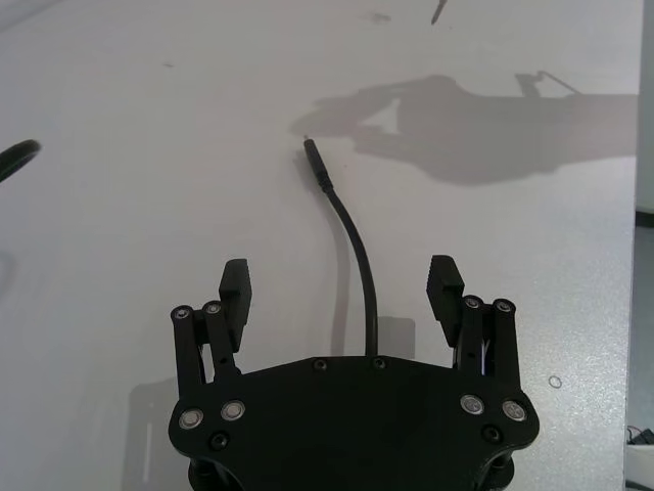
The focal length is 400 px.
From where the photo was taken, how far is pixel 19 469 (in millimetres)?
187

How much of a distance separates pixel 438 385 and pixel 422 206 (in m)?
0.135

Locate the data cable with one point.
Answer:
[363, 266]

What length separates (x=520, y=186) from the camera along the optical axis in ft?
0.765

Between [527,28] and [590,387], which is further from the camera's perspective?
[527,28]

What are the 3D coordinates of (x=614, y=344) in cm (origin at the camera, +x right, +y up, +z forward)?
(13.2, -4.4, 18.2)

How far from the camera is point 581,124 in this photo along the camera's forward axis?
25.7cm

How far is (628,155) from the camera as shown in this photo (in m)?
0.240

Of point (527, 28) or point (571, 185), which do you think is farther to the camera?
point (527, 28)

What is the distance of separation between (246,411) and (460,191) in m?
0.178

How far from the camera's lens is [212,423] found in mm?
105

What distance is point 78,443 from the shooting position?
0.189m

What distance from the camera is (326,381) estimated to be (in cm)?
11.7

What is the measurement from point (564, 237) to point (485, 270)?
0.048 meters

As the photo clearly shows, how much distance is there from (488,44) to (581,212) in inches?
6.48

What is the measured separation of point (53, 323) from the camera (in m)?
0.222

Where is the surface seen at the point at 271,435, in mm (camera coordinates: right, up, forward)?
(-14, -48, 102)
